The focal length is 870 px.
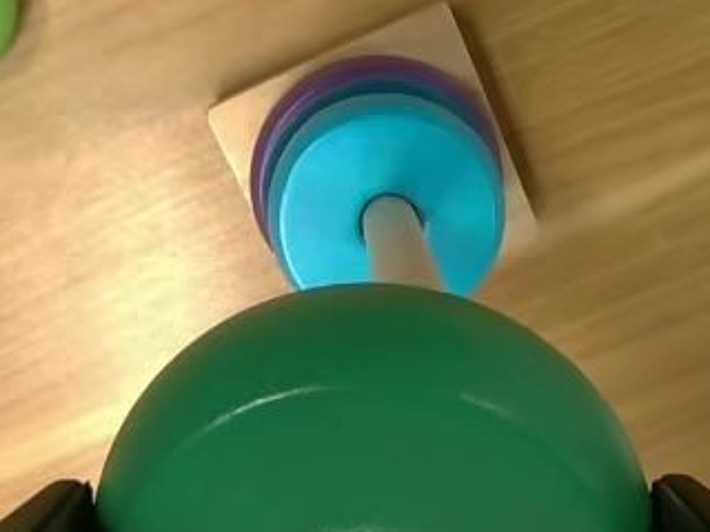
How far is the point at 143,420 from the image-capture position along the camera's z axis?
8.8 cm

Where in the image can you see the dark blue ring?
[356, 89]

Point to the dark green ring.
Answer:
(373, 433)

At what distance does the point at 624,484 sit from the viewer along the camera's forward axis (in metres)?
0.082

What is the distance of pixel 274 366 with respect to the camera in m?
0.080

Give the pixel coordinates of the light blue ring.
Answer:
(325, 196)

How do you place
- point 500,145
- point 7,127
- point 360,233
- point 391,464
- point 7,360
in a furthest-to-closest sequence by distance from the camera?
1. point 7,360
2. point 7,127
3. point 500,145
4. point 360,233
5. point 391,464

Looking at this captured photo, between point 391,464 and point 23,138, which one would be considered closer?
point 391,464

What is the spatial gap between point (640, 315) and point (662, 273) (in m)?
0.018

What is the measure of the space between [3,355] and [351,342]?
0.889 ft

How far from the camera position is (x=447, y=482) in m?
0.078

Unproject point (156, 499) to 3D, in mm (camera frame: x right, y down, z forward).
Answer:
(-18, 22, 81)

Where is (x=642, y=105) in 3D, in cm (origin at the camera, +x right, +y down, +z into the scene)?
(9.9, -5.5, 29.5)

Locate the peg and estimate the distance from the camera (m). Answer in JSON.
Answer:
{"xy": [396, 247], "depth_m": 0.192}

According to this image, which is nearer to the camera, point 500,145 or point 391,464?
point 391,464

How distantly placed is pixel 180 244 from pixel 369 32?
0.099 m

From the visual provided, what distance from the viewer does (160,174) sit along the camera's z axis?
0.298m

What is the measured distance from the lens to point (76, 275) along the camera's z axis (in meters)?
0.309

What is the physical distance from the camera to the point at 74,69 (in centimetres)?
28.6

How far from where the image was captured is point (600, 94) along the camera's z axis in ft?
0.963
